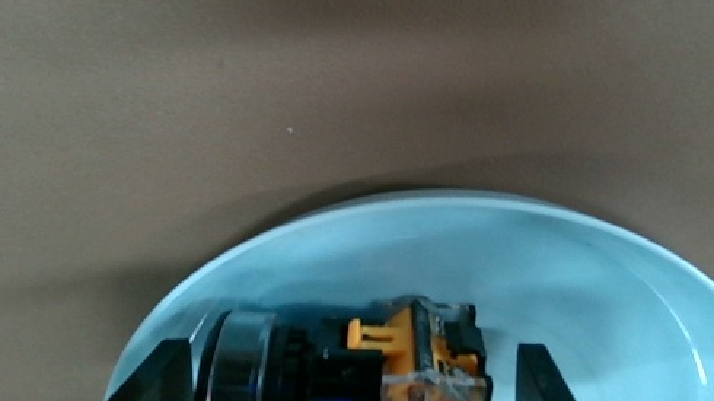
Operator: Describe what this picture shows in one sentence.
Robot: A black and orange mechanical-looking object with clear parts sits in a light blue dish on a plain brown surface, with dark gripper fingers on either side of it.
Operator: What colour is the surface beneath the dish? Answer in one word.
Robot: Brown
Operator: Which side of the fingers is the spot located at (365, 398) on, and how far over? Measure in centimetres. Leave out the unit. Count left as positive.
Robot: -0.3
Operator: Which direction, up or down in its own view, must the hand go to point right at the light blue plate located at (627, 298)?
Robot: up
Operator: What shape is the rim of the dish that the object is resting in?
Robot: The rim is rounded, showing as a smooth curve.
